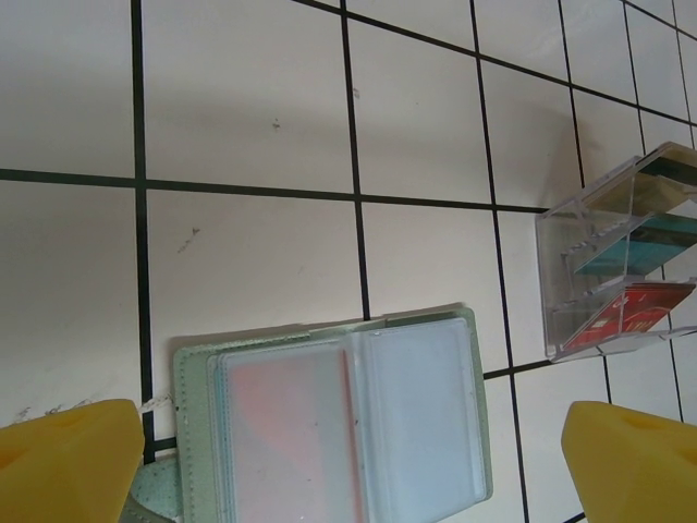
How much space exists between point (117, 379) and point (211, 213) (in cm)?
7.3

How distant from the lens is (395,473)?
205 millimetres

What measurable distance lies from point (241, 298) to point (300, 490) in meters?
0.085

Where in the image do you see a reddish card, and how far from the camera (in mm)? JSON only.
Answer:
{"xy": [283, 436], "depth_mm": 181}

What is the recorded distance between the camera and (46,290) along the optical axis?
0.147 m

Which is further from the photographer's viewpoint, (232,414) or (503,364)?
(503,364)

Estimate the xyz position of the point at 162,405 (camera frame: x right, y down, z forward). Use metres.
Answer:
(-0.069, 0.054, 0.162)

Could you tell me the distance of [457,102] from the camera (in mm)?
260

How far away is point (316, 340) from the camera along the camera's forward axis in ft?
0.630

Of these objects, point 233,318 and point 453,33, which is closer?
point 233,318

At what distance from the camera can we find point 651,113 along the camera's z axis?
1.270 feet

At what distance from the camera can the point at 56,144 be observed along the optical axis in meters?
0.154

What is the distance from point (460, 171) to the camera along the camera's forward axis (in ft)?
0.836

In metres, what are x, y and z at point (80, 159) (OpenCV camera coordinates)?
(-0.098, -0.038, 0.157)

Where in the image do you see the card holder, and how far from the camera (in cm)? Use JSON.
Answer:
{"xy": [425, 414], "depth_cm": 21.4}

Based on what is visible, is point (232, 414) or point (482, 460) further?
point (482, 460)

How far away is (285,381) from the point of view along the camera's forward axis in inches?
7.21

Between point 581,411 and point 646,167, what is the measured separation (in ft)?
0.669

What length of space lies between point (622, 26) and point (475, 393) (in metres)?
0.359
